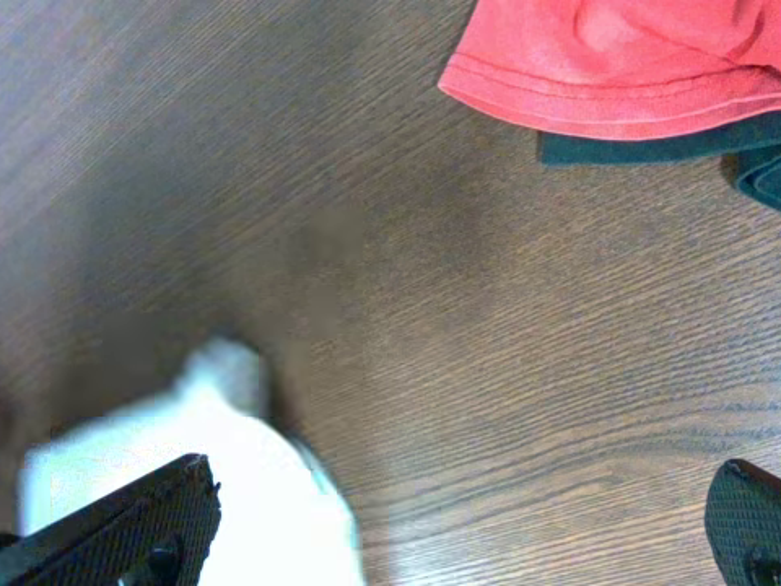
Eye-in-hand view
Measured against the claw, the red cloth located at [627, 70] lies right.
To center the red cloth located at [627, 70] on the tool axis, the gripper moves 6.4 centimetres to the right and 6.4 centimetres up.
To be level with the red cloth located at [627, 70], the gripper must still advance 15.4 centimetres.
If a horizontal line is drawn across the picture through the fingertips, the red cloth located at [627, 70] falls above it.
